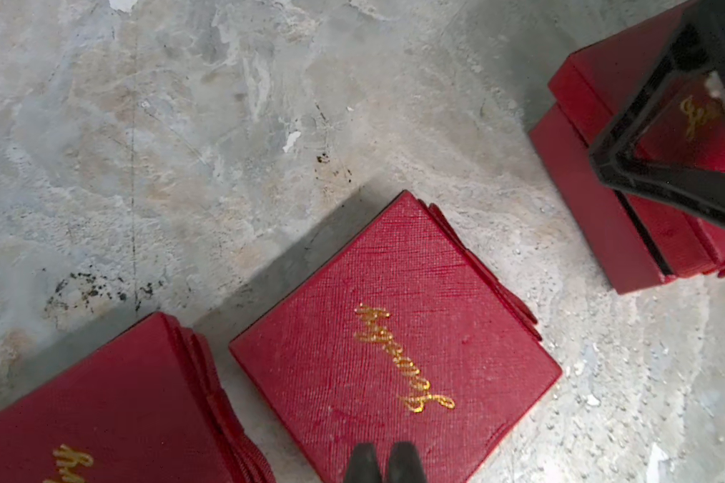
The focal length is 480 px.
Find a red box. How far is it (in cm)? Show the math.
Location: (396, 351)
Endpoints: (304, 453), (499, 282)
Apparent span = sqrt((499 - 304)**2 + (453 - 282)**2) = 259 px
Real span ~ 8.7 cm
Distance = focal length * real span / apparent span = 480 * 8.7 / 259 = 16.1 cm
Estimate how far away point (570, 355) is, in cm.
20.8
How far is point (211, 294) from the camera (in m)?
0.203
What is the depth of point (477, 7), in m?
0.259
